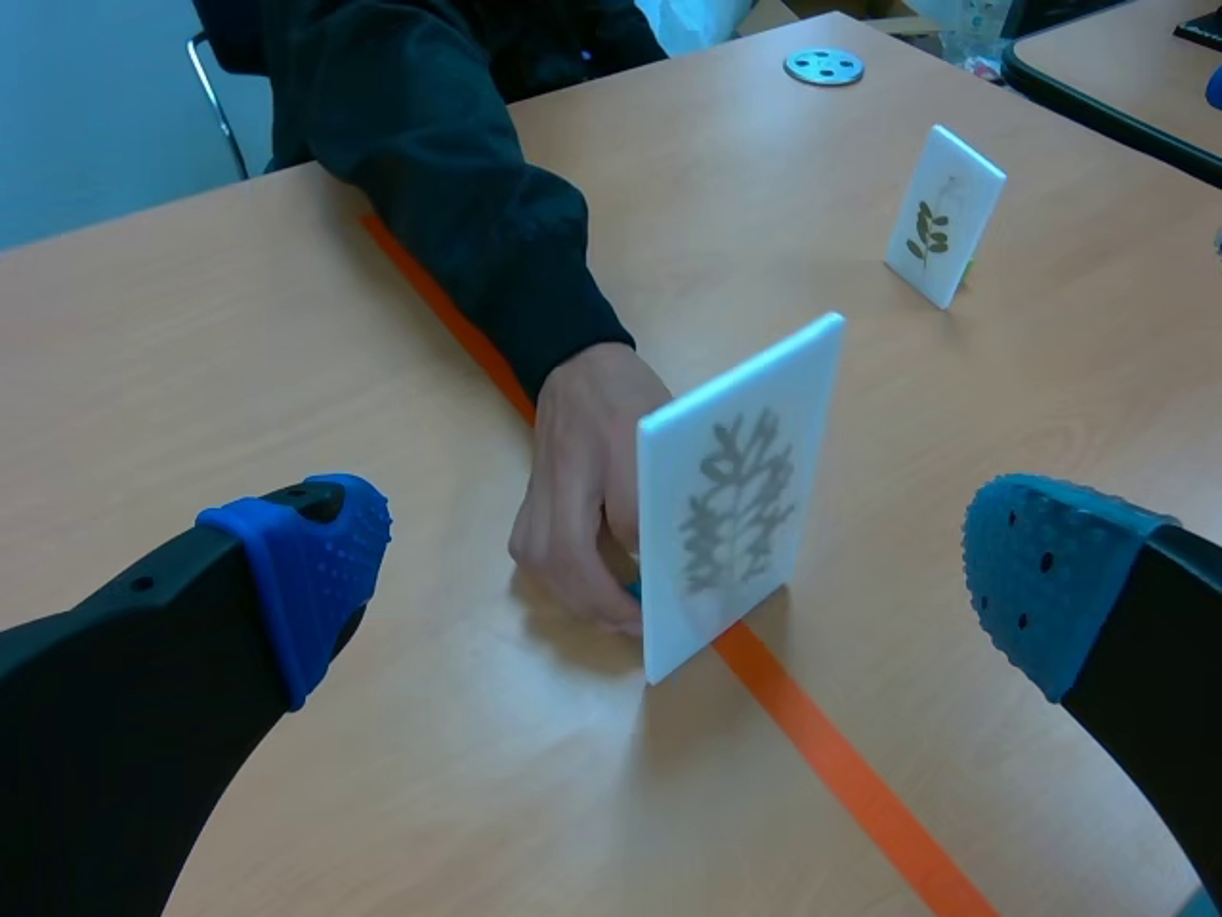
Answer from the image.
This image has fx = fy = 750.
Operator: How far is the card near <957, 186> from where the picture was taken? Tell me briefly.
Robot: About 445 millimetres from the camera.
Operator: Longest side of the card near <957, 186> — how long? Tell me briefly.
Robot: around 86 millimetres
